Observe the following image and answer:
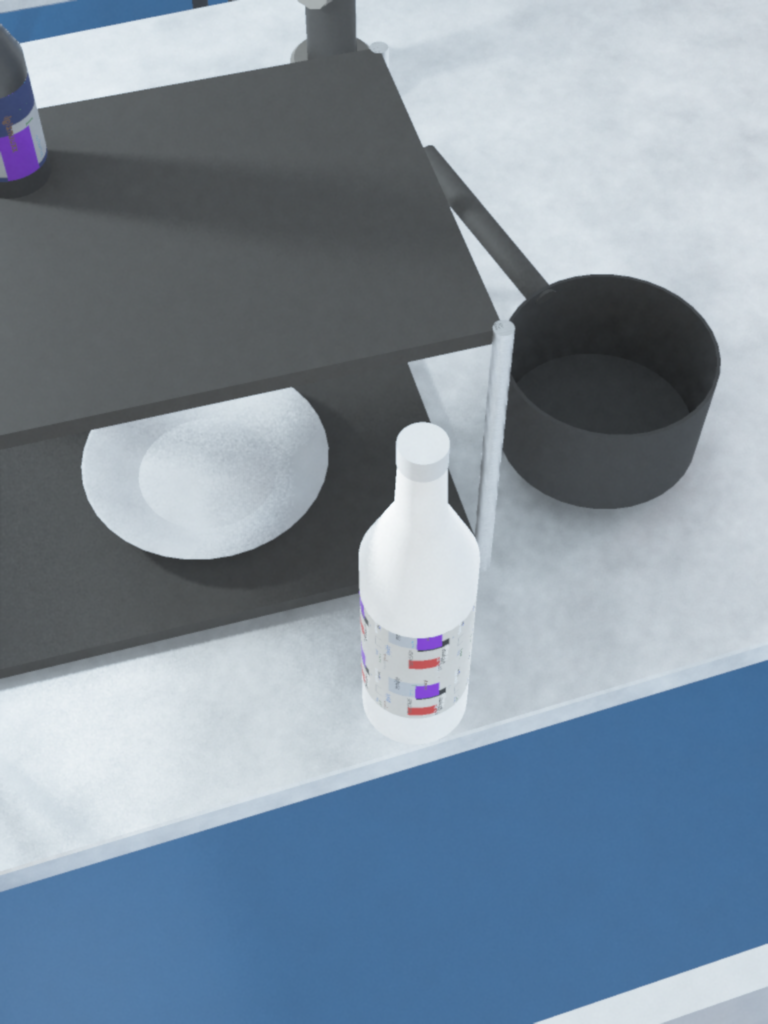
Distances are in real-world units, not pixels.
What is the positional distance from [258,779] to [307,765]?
36 millimetres

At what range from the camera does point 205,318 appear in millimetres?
922

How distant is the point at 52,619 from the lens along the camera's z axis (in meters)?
1.09

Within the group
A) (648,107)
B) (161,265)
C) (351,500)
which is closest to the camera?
(161,265)

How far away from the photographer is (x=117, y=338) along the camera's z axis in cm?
91.2

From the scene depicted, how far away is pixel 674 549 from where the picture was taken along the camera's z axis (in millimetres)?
1144

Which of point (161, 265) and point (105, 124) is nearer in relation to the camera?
point (161, 265)

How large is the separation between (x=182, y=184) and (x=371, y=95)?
158mm

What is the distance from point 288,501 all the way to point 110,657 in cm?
18.1

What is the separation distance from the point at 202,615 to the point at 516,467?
283mm

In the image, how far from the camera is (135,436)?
118.1 cm

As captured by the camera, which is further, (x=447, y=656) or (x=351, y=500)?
(x=351, y=500)

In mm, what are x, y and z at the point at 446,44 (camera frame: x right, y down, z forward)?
(65, -483, 1508)

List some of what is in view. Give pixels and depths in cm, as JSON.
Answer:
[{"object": "plate", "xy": [208, 475], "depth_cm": 116.5}]

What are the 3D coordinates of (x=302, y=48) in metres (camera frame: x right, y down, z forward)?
(-0.081, -0.460, 1.449)

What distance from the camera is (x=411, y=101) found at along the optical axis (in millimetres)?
1456

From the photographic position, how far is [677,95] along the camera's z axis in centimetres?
146.1

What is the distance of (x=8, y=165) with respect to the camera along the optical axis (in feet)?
3.16
